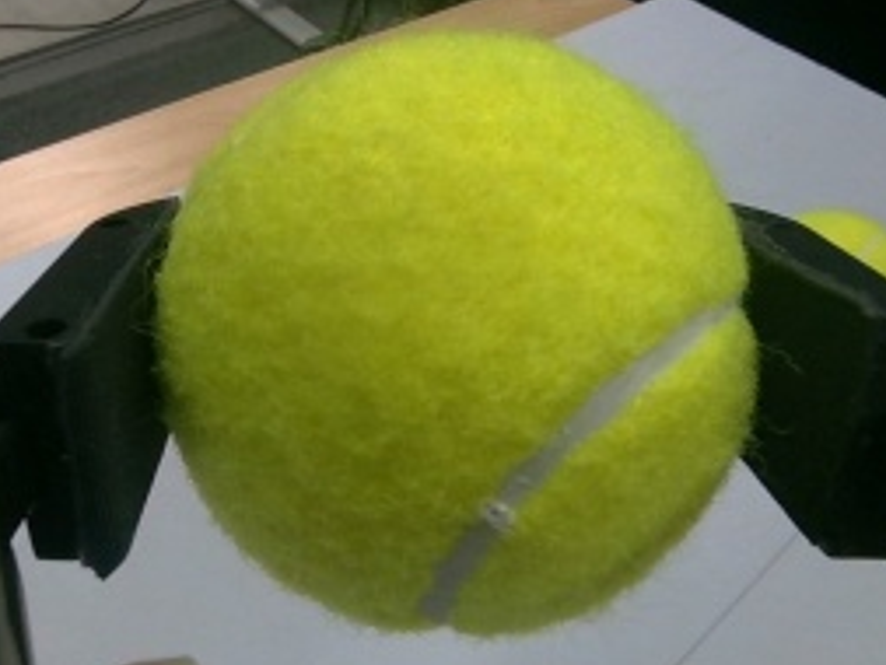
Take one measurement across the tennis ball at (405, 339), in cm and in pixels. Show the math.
Physical size ≈ 6.4 cm
Endpoints: (164, 361), (739, 309)
Size in the image = √((739 - 164)² + (361 - 309)²) = 577 px
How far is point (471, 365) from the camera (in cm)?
7.1
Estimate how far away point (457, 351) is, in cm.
7.1
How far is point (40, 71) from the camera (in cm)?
167.1
